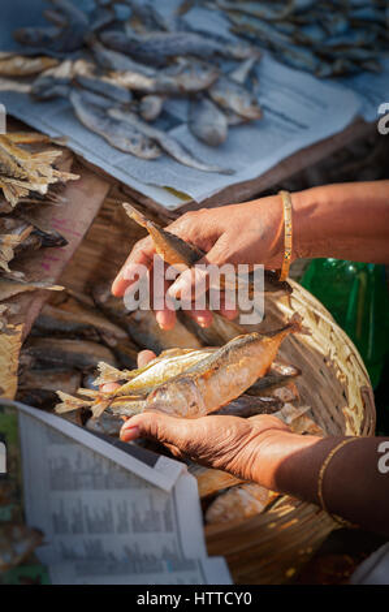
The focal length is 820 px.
Going by longest dimension, the larger of the dried fish near (194, 382) and the gold bangle near (286, 235) is the dried fish.
The depth of the dried fish near (194, 382) is 0.580 meters.
The z-distance from the camera to the gold bangle near (286, 235) is 0.659 meters.
